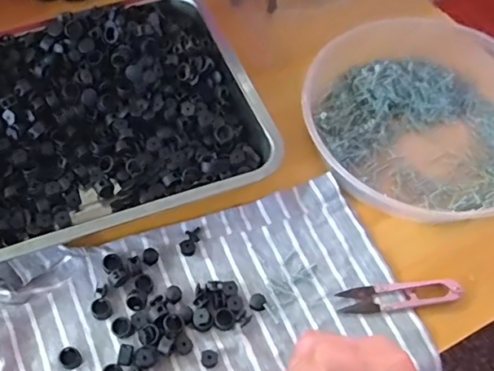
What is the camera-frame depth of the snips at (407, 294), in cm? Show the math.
Opposite edges: (340, 307), (463, 294)
Physical size parallel to the image plane ≈ 10.3 cm
Size in pixels = √((463 - 340)² + (307 - 294)²) = 124 px
Focal length ≈ 530 px
Distance = focal length × physical size / size in pixels = 530 × 10.3 / 124 = 44.0 cm
